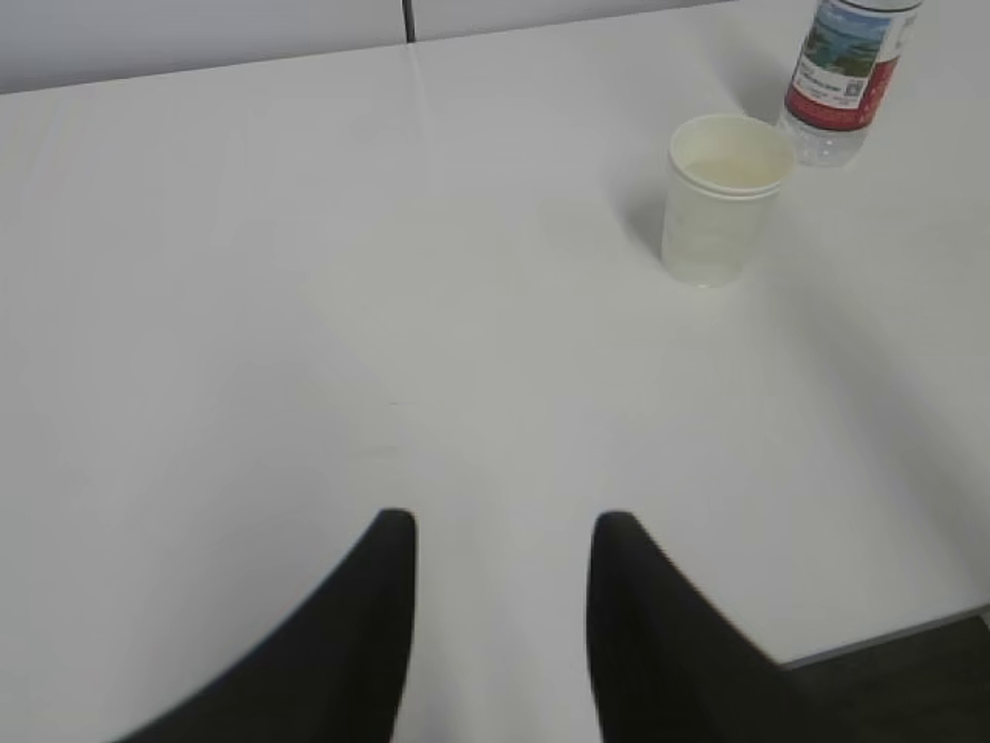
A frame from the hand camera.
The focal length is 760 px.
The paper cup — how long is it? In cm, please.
It measures roughly 10.3 cm.
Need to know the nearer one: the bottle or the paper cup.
The paper cup.
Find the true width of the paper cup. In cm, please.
Maybe 6.0 cm.
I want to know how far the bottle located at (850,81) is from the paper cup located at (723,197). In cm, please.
Looks like 16.3 cm.
